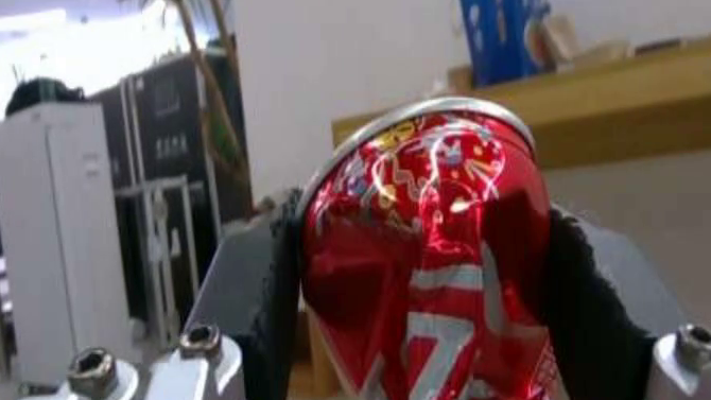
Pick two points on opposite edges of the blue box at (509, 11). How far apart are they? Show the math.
Actual span ≈ 28.1 cm
Edges: (464, 20), (549, 5)
Span in the image = √((549 - 464)² + (20 - 5)²) = 86 px
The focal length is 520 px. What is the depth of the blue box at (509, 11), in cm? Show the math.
Depth = focal length × actual span / span in the image = 520 × 28.1 / 86 = 169.9 cm
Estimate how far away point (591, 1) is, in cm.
182.6
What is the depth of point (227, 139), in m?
3.293
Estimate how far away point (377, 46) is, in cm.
230.1
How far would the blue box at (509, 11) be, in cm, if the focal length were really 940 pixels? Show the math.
Depth = focal length × actual span / span in the image = 940 × 28.1 / 86 = 307.1 cm
